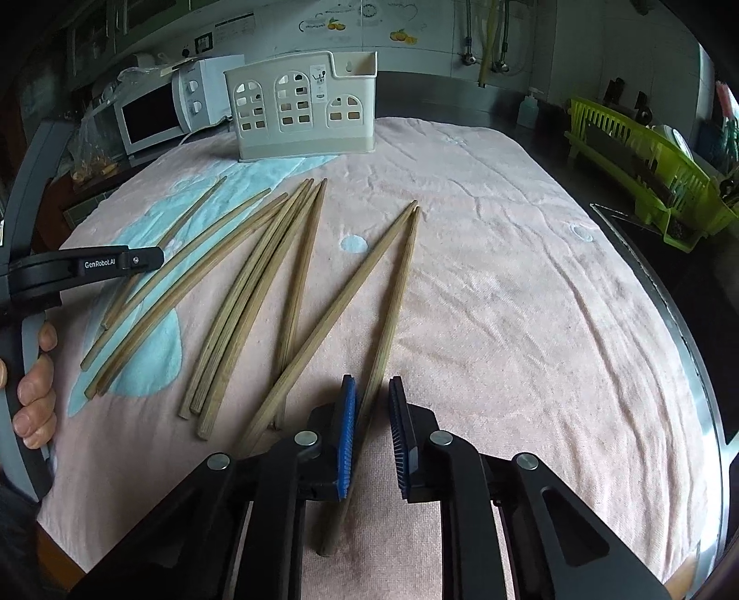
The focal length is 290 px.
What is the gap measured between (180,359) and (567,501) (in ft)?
0.605

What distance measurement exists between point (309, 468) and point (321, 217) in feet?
0.652

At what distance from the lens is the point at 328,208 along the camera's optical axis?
0.757 ft

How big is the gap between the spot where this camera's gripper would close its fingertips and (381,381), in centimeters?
0.8

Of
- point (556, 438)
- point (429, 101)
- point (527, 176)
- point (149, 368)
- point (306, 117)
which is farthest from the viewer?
point (429, 101)

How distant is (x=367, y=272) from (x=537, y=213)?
19.7cm

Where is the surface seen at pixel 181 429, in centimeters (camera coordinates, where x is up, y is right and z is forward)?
(-5.8, -9.3, 11.1)

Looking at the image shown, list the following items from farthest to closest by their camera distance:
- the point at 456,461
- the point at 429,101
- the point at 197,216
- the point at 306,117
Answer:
the point at 429,101
the point at 306,117
the point at 197,216
the point at 456,461

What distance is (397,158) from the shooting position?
1.032 ft

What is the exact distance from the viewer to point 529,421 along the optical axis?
0.376ft

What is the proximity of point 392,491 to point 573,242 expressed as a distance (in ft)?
0.839

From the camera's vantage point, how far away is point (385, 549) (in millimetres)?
82

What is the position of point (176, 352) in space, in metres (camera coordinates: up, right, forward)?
(-0.023, -0.114, 0.140)

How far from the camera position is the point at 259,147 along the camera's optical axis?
318 mm

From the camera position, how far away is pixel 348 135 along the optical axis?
30.9 cm

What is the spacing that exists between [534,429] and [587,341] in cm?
7.7

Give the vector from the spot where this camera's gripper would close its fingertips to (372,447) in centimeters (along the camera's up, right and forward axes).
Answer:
(-2.0, 0.1, -1.8)

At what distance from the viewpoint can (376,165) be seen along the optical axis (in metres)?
0.295

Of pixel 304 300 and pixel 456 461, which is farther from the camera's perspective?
pixel 304 300

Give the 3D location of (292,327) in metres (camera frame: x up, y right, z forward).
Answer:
(-0.007, -0.040, 0.148)

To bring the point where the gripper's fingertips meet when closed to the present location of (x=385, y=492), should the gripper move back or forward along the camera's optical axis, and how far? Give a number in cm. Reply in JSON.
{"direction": "back", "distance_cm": 3.0}

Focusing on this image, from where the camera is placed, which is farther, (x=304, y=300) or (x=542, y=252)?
(x=542, y=252)

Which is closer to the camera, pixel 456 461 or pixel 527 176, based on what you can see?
pixel 456 461

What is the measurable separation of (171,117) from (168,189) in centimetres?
63.6

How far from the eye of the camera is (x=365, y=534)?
87mm

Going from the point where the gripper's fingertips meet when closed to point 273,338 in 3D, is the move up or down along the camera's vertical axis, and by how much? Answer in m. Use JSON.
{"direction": "up", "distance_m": 0.024}

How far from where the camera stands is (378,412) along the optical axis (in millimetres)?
122
